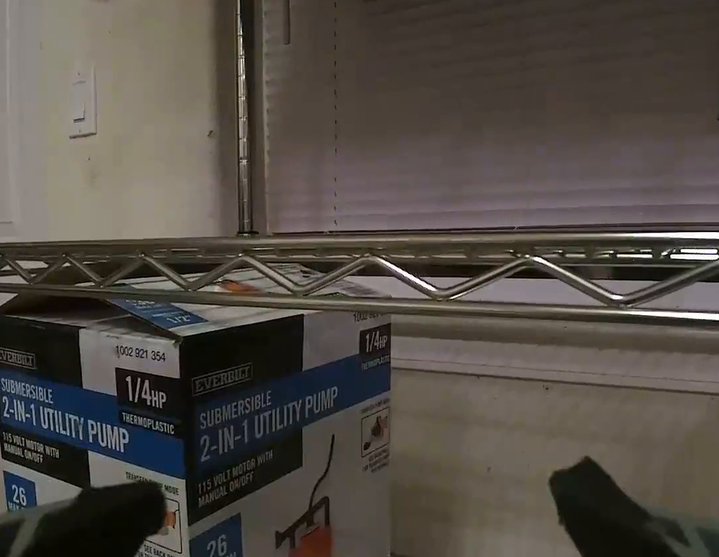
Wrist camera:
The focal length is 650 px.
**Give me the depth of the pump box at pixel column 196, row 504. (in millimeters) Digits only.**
358

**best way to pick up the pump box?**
Support it from underneath, don't pull on the flaps.

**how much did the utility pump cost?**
Can't tell, there's no price visible in the photo.

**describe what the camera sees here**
A wire rack shelf crosses the view in front of a window with closed blinds, with an Everbilt utility pump box below it on the left and two dark gripper tips at the bottom.

